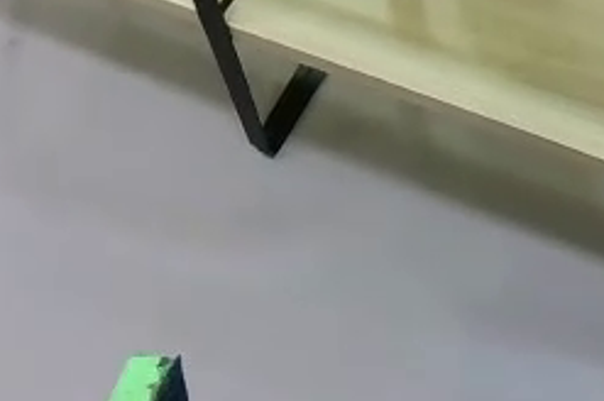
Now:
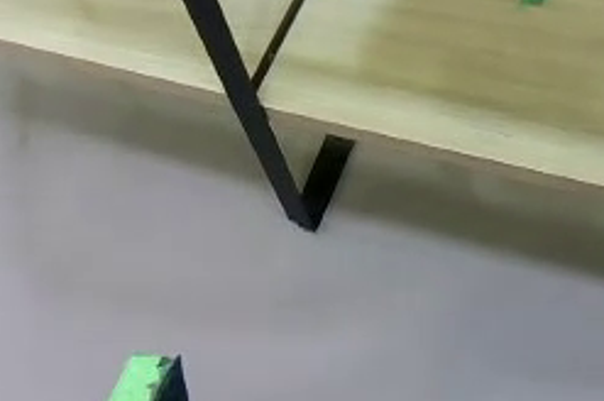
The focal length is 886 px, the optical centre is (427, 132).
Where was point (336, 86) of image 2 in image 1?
[299, 15]
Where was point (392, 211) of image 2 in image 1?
[349, 147]
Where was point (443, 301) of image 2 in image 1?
[385, 237]
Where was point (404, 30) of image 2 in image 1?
out of view
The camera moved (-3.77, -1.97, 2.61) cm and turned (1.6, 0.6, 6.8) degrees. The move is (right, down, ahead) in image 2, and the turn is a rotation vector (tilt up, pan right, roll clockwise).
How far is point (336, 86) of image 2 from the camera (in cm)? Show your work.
In image 1: (299, 15)
Lens distortion: small
With the camera's turn undone = (299, 15) rotated by (-1.6, -0.6, -6.8) degrees = (278, 56)
Disparity in x = 278 - 336 = -58 px
Pixels from centre = 278 - 427 = -149 px
Depth = (focal length × move right - pixels from centre × move ahead) / disparity = (886 × (-3.77) - (-149) × 2.61) / (-58) = (-3340.22 - (-388.89)) / (-58) = -2951.33 / (-58) = 50.9 cm
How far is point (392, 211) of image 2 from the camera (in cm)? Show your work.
In image 1: (349, 147)
Lens distortion: small
With the camera's turn undone = (349, 147) rotated by (-1.6, -0.6, -6.8) degrees = (343, 181)
Disparity in x = 343 - 392 = -49 px
Pixels from centre = 343 - 427 = -84 px
Depth = (focal length × move right - pixels from centre × move ahead) / disparity = (886 × (-3.77) - (-84) × 2.61) / (-49) = (-3340.22 - (-219.24)) / (-49) = -3120.98 / (-49) = 63.7 cm
